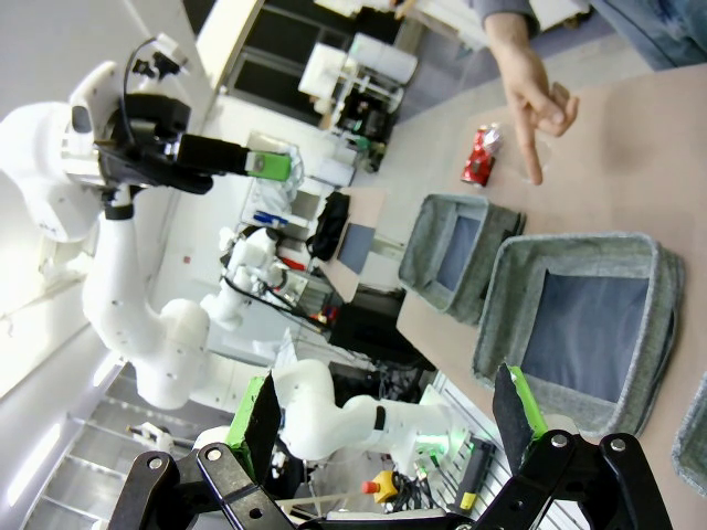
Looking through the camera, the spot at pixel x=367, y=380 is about 116 inches away.
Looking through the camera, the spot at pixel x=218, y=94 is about 201 inches away.
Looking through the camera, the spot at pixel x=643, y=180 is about 17 inches away.
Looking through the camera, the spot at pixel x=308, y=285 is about 95 inches away.
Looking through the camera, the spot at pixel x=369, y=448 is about 35 inches away.
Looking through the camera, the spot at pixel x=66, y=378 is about 114 inches away.
